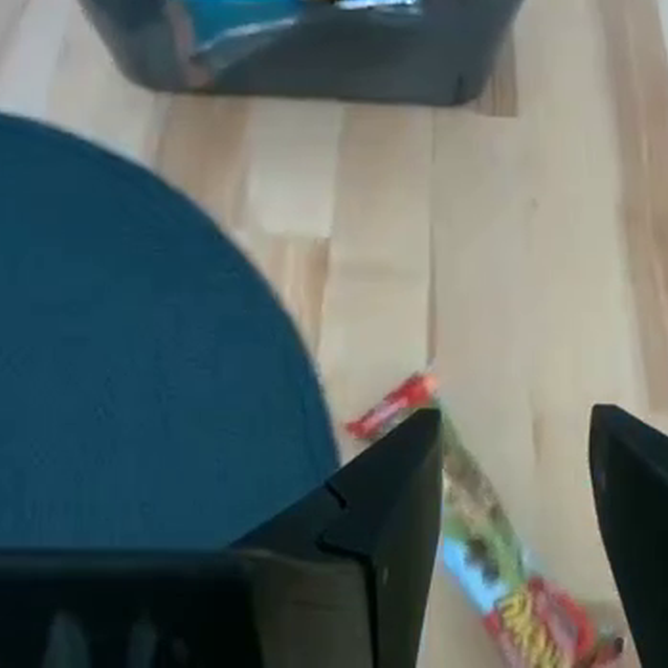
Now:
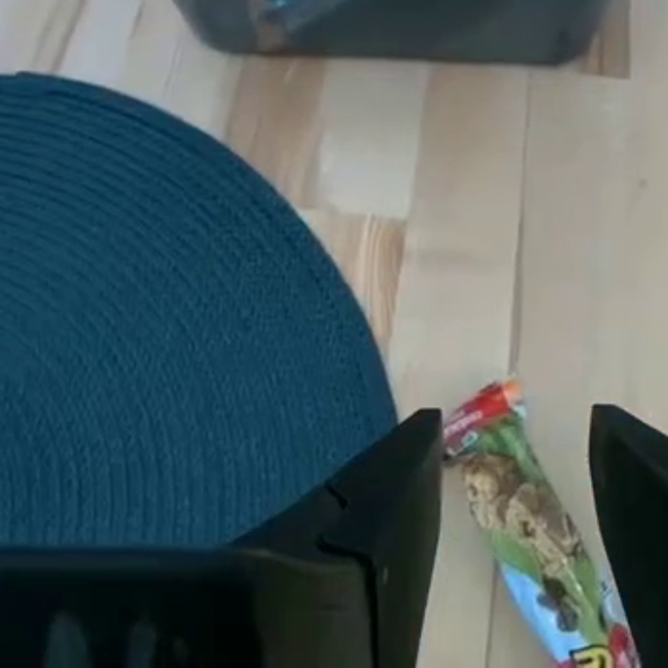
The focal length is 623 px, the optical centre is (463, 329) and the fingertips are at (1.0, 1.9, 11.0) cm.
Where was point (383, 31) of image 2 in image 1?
[302, 74]
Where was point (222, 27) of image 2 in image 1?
[151, 67]
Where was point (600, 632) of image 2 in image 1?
[519, 581]
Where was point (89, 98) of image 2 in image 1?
[18, 129]
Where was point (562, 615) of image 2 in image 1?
[486, 570]
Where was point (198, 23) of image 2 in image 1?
[127, 63]
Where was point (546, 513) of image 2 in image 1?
[467, 479]
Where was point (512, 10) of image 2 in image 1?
[414, 57]
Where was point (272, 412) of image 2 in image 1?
[213, 409]
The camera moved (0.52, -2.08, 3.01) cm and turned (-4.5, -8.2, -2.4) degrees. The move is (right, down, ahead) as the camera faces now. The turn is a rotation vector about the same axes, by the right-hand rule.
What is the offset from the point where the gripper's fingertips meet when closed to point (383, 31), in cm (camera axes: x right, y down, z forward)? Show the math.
Same point in image 1: (302, 74)
Lens distortion: small
Corrected for the turn = (302, 74) rotated by (4.5, 8.2, 2.4) degrees = (402, 17)
Disparity in x = 402 - 383 = 19 px
Pixels from centre = 402 - 463 = -61 px
Depth = (focal length × move right - pixels from centre × move ahead) / disparity = (623 × 0.52 - (-61) × 3.01) / 19 = (323.96 - (-183.61)) / 19 = 507.57 / 19 = 26.7 cm
Right of the camera = (x - centre x) × depth / focal length = (383 - 463) × 26.7 / 623 = -3.4 cm
Down from the camera = (y - centre y) × depth / focal length = (31 - 329) × 26.7 / 623 = -12.8 cm
Offset = (right, down, depth) - fingertips = (-3.4, -12.8, 26.7) - (1.0, 1.9, 11.0) = (-4.4, -14.7, 15.7) cm
Between the fingers? no
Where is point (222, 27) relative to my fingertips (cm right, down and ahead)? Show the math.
Same point in image 1: (151, 67)
Lens distortion: small
Corrected for the turn = (151, 67) rotated by (4.5, 8.2, 2.4) degrees = (258, 14)
Disparity in x = 258 - 222 = 36 px
Pixels from centre = 258 - 463 = -205 px
Depth = (focal length × move right - pixels from centre × move ahead) / disparity = (623 × 0.52 - (-205) × 3.01) / 36 = (323.96 - (-617.05)) / 36 = 941.01 / 36 = 26.1 cm
Right of the camera ≈ -10.2 cm
Down from the camera ≈ -12.8 cm
Offset = (right, down, depth) - fingertips = (-10.2, -12.8, 26.1) - (1.0, 1.9, 11.0) = (-11.2, -14.7, 15.1) cm
Between the fingers? no
